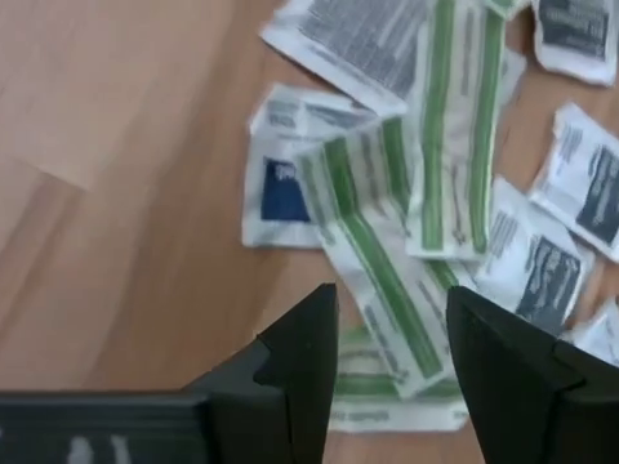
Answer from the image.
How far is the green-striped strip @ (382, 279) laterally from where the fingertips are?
0.1 inches to the left.
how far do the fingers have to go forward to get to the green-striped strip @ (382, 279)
0.8 inches.
